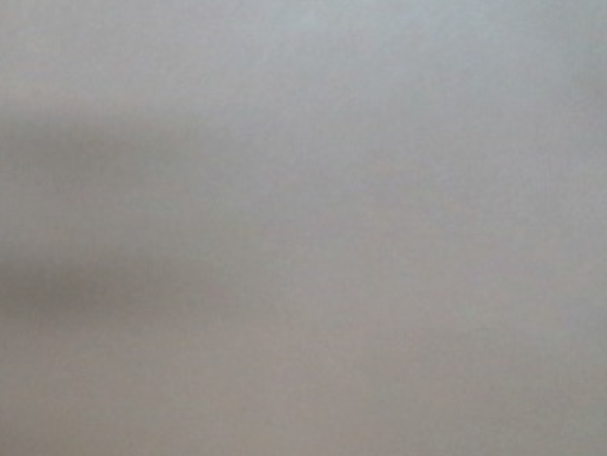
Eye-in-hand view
Question: What's the distance to the point at (208, 431) from the camera position?
1. 545 millimetres
2. 337 millimetres
Answer: 1

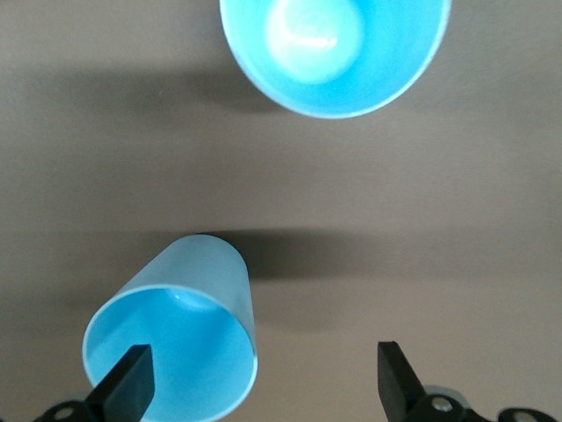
Question: What's the distance to the point at (363, 140) from the camera position?
1. 144 millimetres
2. 226 millimetres
Answer: 2

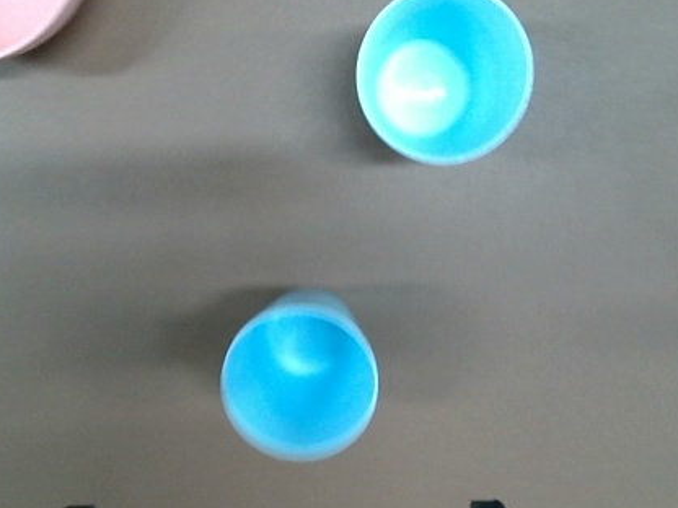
Question: What's the distance to the point at (341, 194) from the camera position?
1. 376 millimetres
2. 682 millimetres
Answer: 1

